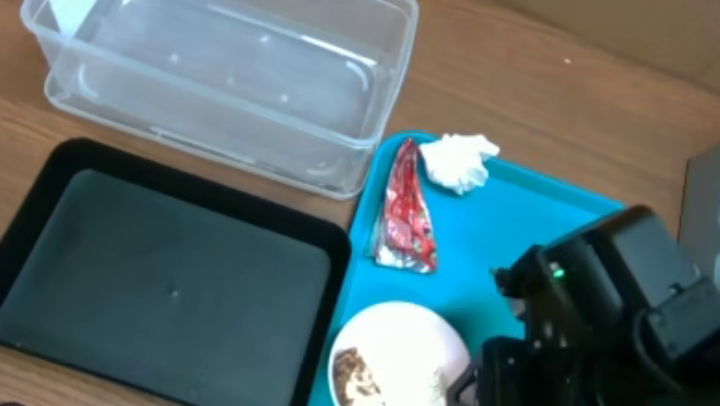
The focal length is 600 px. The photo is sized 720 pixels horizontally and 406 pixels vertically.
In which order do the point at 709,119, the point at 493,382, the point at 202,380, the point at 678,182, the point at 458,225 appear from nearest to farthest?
the point at 493,382 < the point at 202,380 < the point at 458,225 < the point at 678,182 < the point at 709,119

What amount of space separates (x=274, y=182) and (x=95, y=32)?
23.9cm

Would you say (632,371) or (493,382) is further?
(493,382)

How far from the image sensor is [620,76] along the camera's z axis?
752mm

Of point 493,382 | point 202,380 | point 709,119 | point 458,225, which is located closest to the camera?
point 493,382

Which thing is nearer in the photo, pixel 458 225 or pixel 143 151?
pixel 143 151

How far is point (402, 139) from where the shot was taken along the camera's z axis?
615 millimetres

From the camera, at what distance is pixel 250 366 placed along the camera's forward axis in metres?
0.494

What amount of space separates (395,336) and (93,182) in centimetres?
30.2

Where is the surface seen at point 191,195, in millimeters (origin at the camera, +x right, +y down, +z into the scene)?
(-153, -6, 540)

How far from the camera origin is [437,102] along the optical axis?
66.7 centimetres

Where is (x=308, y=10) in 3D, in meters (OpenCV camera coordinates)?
(-0.054, -0.198, 0.626)

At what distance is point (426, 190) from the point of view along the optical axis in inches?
24.05

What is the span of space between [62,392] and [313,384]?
0.199 metres

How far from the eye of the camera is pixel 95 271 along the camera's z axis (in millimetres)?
498

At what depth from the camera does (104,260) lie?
0.504 m

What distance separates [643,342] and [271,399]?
292 millimetres

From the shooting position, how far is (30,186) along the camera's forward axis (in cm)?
51.9

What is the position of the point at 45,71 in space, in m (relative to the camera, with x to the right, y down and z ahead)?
(-0.307, -0.128, 0.573)

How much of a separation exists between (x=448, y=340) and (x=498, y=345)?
0.102 metres

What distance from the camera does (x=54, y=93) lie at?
0.555m

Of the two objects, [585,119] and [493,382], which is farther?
[585,119]

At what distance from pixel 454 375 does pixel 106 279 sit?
12.02 inches
